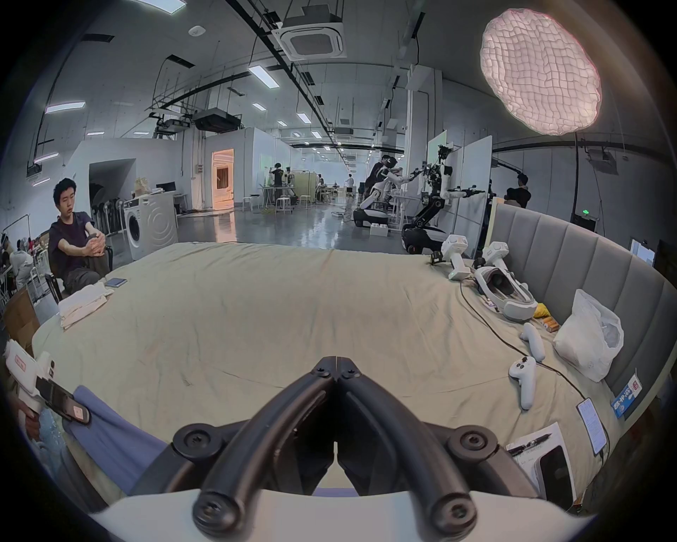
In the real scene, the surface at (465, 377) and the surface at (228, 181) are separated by 8.1 m, point to point.
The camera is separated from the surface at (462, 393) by 0.3 m.
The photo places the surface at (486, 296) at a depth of 0.6 m.
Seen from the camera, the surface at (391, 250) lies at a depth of 2.7 m.
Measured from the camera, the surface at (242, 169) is 5.8 m away.
